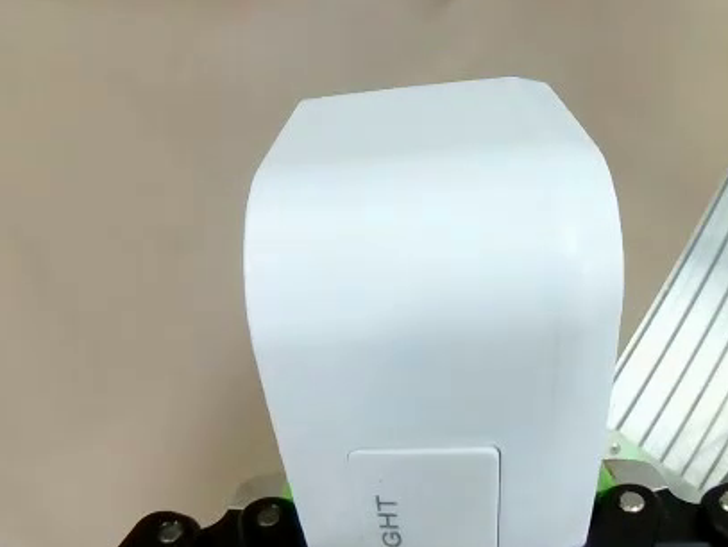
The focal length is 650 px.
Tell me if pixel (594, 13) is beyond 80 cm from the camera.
no

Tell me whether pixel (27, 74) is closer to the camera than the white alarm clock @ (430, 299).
no

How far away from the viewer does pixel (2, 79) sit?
35.5 cm

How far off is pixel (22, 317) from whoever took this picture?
35.0 cm

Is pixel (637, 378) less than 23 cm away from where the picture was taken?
no

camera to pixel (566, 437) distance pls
8.1 cm

